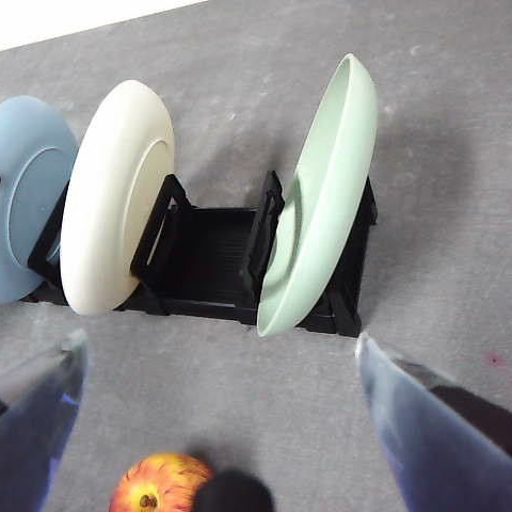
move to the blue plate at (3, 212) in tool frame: Left: 0.183m; down: 0.041m; forward: 0.272m.
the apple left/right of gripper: Left.
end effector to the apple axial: 0.116m.
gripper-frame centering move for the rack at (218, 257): Left: 0.006m; down: 0.099m.
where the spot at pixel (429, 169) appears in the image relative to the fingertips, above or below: Above.
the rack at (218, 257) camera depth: 0.465m.
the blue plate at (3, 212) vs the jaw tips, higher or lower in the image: Higher.
